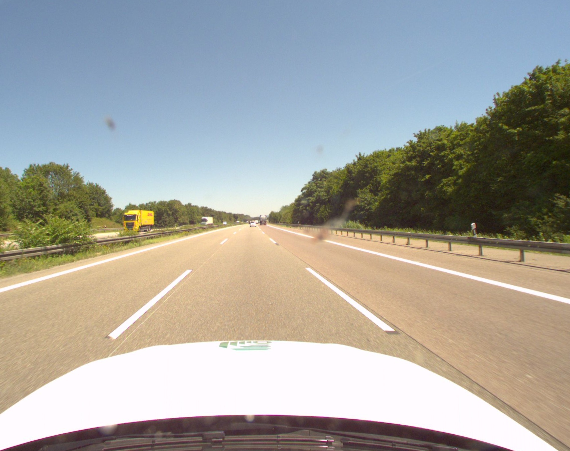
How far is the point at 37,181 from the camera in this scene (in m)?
44.1

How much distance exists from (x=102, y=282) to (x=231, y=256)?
6.66 meters

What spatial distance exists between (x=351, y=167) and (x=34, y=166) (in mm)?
58453

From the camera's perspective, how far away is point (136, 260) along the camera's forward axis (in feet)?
40.8

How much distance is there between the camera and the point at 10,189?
4182 centimetres

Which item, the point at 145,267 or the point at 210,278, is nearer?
the point at 210,278

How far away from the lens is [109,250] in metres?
16.8

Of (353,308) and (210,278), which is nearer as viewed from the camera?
(353,308)

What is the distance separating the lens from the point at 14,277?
8725 mm

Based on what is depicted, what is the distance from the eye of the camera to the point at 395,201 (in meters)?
42.3

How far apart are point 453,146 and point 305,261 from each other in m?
29.1

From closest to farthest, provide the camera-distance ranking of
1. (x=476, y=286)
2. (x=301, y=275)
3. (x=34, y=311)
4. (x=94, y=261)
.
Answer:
(x=34, y=311), (x=476, y=286), (x=301, y=275), (x=94, y=261)

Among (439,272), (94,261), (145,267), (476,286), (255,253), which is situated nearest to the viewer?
(476,286)

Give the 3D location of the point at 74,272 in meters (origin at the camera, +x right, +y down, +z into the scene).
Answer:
(-6.70, 1.47, 9.47)

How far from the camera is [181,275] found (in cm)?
894

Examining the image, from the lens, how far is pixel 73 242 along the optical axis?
13484mm

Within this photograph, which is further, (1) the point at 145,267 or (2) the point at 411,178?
(2) the point at 411,178

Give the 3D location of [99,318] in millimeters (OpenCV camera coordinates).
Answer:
(-2980, 1479, 4841)

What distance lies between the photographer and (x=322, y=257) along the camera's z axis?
1384cm

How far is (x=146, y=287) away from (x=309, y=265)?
5.74 meters

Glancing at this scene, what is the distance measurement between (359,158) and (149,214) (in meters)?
40.9

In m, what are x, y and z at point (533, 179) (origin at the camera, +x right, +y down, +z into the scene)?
(15.69, -2.95, 23.29)

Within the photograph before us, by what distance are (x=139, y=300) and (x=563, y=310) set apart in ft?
24.1
